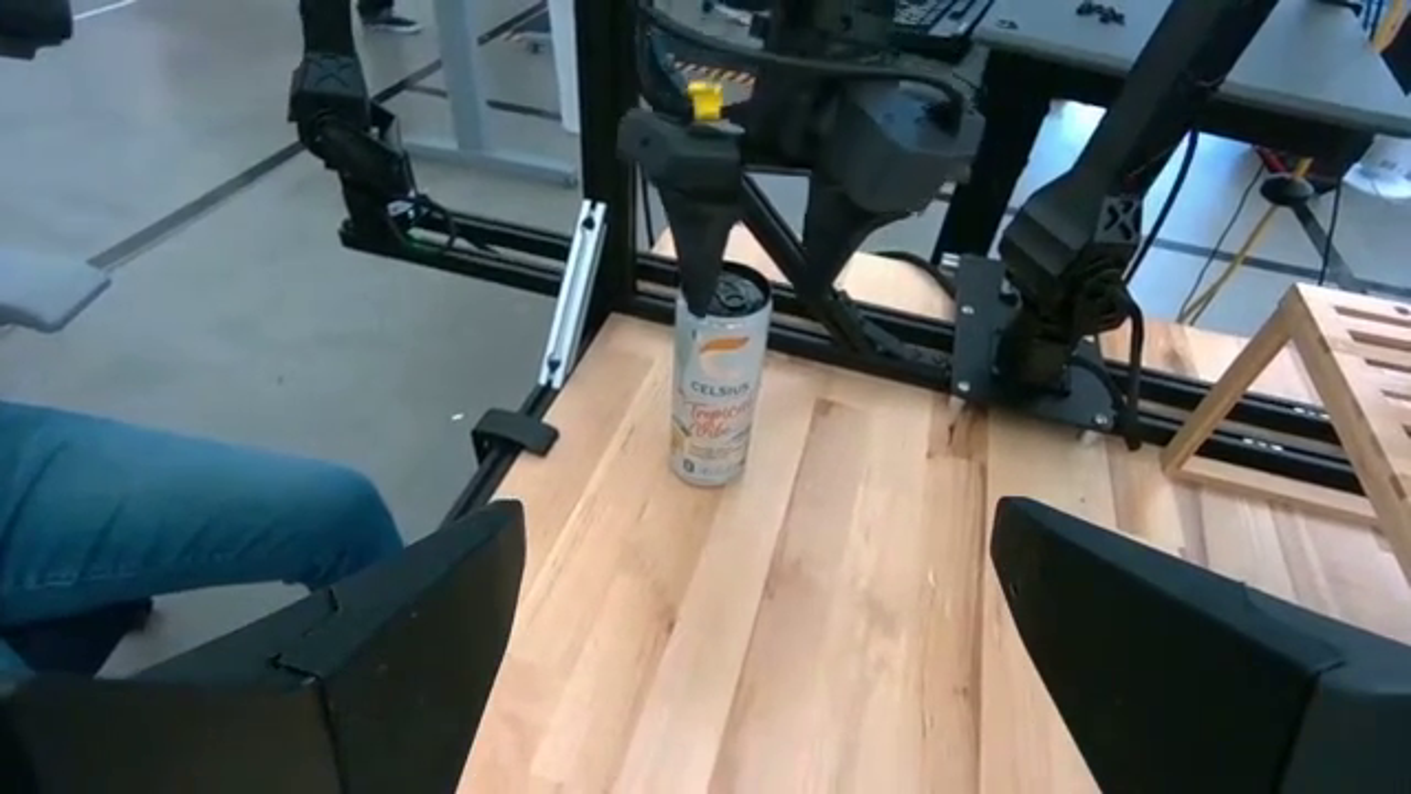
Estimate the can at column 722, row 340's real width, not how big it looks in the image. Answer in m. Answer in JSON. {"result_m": 0.055}
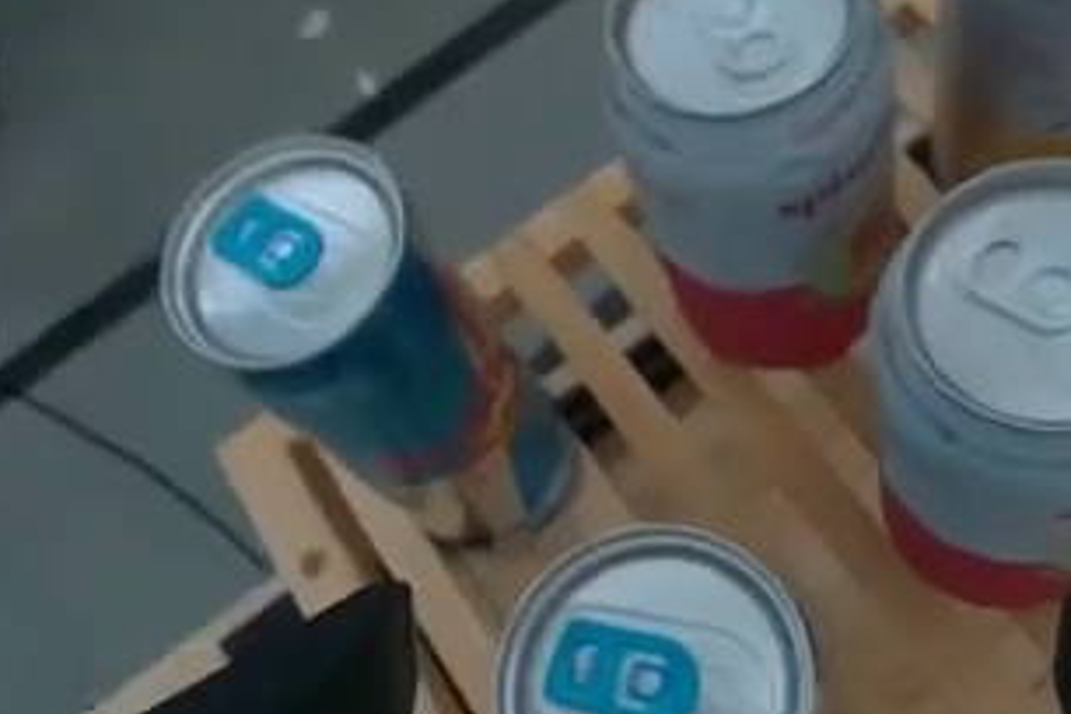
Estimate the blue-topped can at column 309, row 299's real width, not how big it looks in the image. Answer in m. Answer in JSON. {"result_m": 0.045}
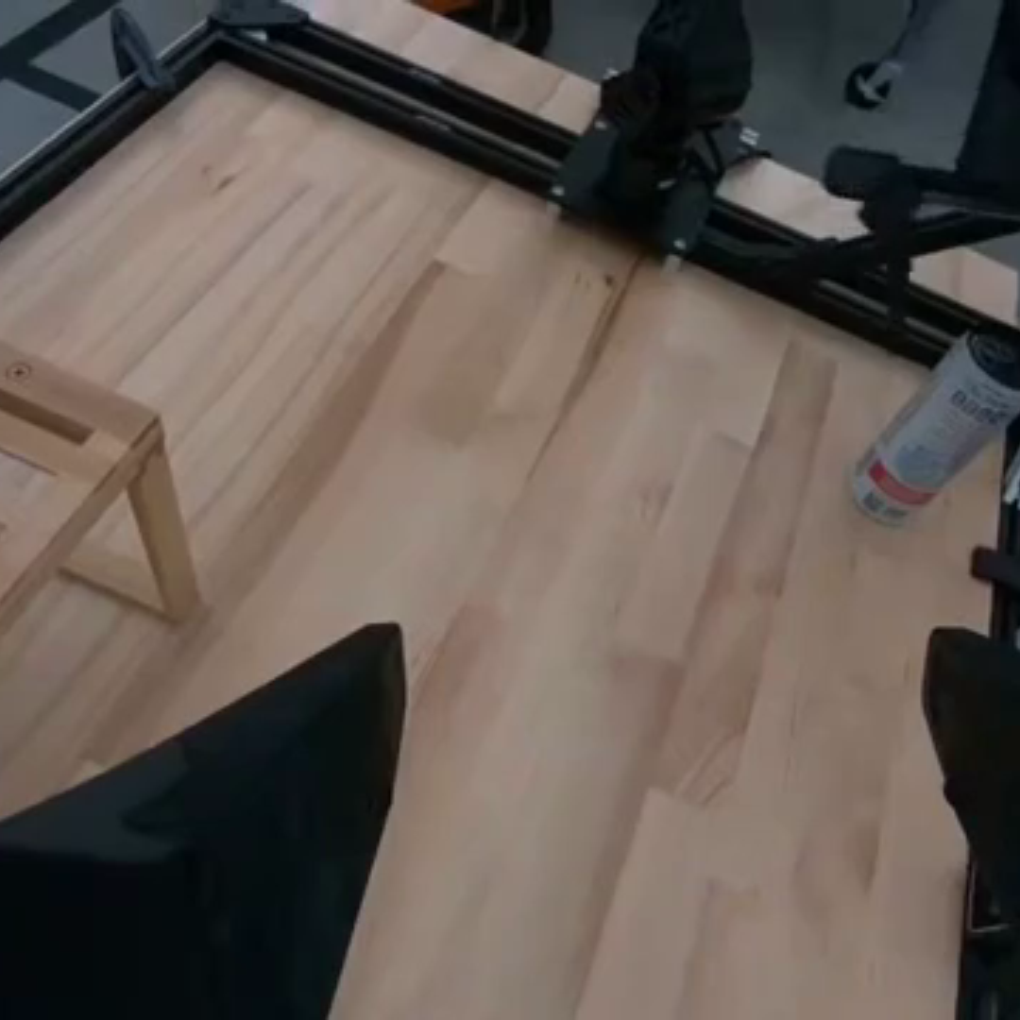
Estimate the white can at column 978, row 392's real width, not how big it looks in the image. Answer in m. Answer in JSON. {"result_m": 0.054}
